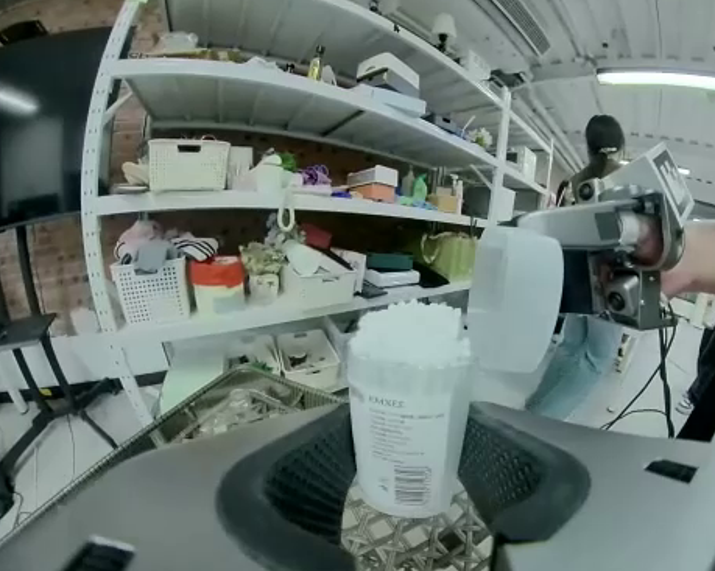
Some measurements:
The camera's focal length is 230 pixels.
For this image, determine the depth of point 446,97. (in millimeters)
=> about 1233 millimetres
Give the depth of point 206,161 relative to the camera. (in millimeters)
=> about 613 millimetres
is point 388,221 behind point 197,385 depth-wise
(yes/no)
=> yes
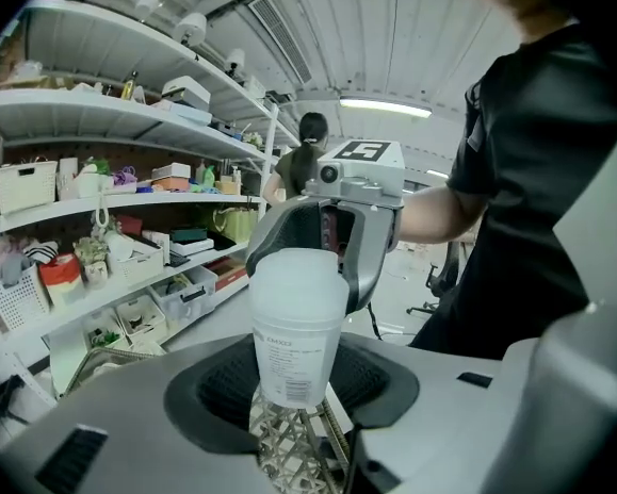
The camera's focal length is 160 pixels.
For this image, determine the depth of the container @ 297,355. (in millimeters)
=> about 65 millimetres
Give the depth of point 402,141 relative to the camera. (in millimeters)
=> about 3254 millimetres
is point 180,281 behind point 201,163 depth-wise
(yes/no)
=> no
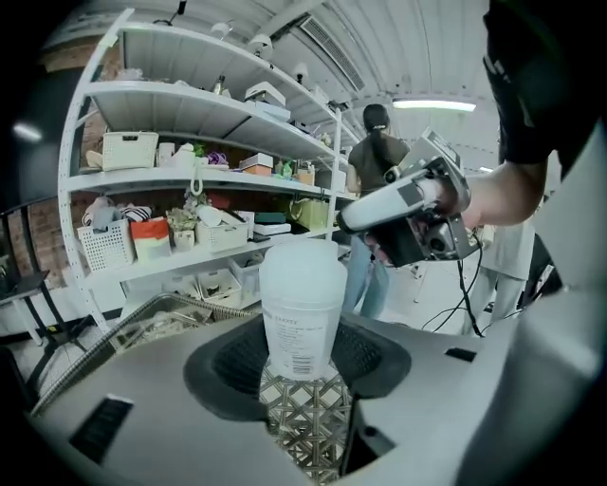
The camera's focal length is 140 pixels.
For this image, determine the depth of point 263,126. (in millimeters)
=> about 820 millimetres
Give the depth of point 291,159 relative to the camera. (in millimeters)
=> about 1677 millimetres
is point 414,316 behind point 329,160 depth-wise
(yes/no)
=> no
